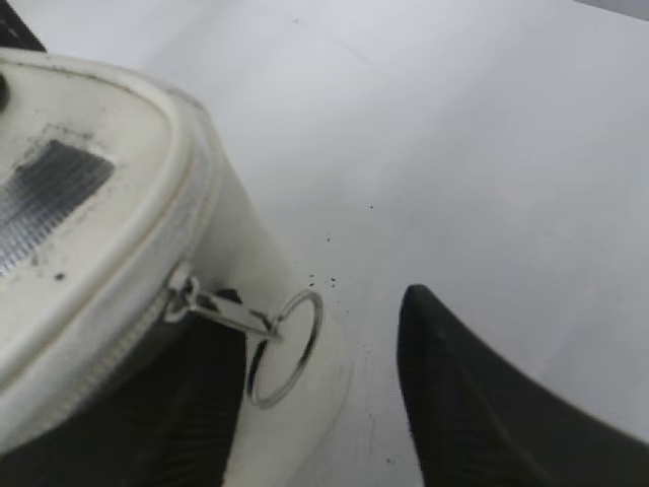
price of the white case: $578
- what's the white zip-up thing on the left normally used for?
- holding and carrying small items
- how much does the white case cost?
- the white case costs $578.
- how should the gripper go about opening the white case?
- hold the case steady and pull the ring gently along the zip.
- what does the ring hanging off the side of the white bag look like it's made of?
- shiny metal
- Tell me if the zipper track at pixel (116, 348) is beyond 4.5 centimetres from the camera. Write 1 for yes and 0 for no.
- 1
- In this picture, how far from the camera is point (60, 336)? Use cm. Roughly is fine.
- 8 centimetres
